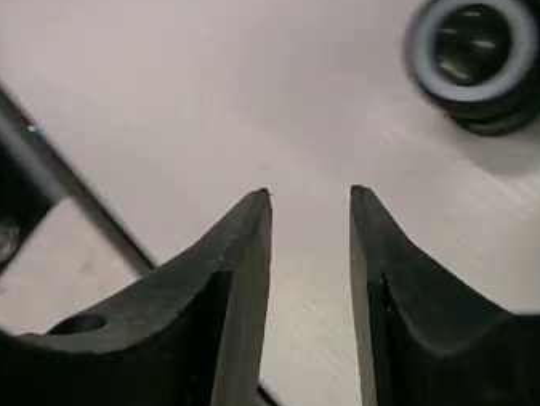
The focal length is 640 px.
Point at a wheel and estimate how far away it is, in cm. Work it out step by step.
Location: (479, 53)
Opposite edges: (437, 105), (532, 9)
Span in pixels = √((532 − 437)² + (105 − 9)²) = 135 px
Actual span ≈ 5.0 cm
Distance from the camera = focal length × actual span ÷ span in pixels = 640 × 5.0 ÷ 135 = 23.7 cm
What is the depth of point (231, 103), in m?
0.34
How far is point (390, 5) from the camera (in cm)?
32.4
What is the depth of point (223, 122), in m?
0.34
